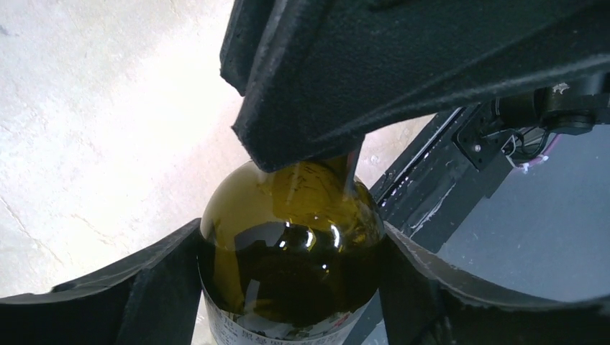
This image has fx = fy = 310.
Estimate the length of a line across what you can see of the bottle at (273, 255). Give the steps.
True size ≈ 6.5 cm
Opposite edges: (199, 265), (381, 241)
Size in pixels = √((381 - 199)² + (265 - 241)²) = 184 px
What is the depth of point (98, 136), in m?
0.302
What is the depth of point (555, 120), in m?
0.349
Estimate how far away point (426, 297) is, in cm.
7.9
